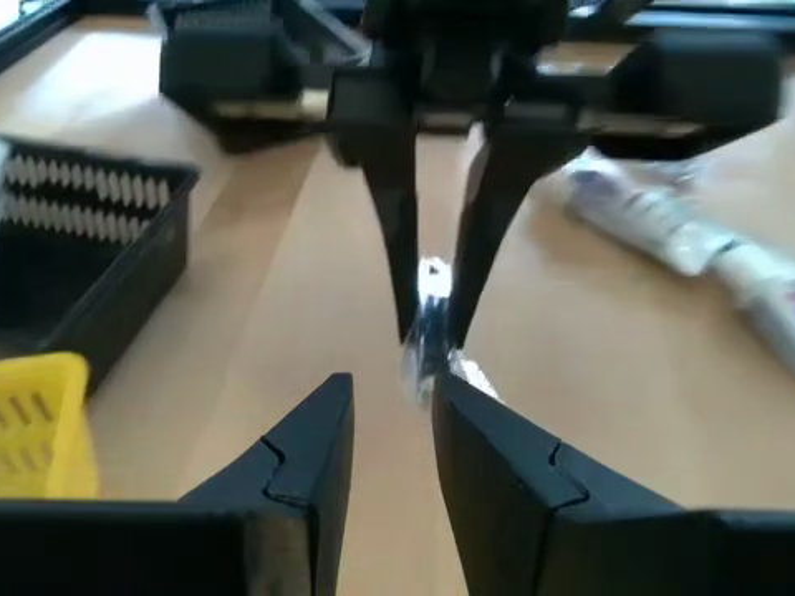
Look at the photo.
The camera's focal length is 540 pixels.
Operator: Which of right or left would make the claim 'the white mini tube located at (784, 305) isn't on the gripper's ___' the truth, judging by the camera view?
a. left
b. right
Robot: a
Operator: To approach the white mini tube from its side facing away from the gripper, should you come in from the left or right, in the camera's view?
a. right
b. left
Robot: a
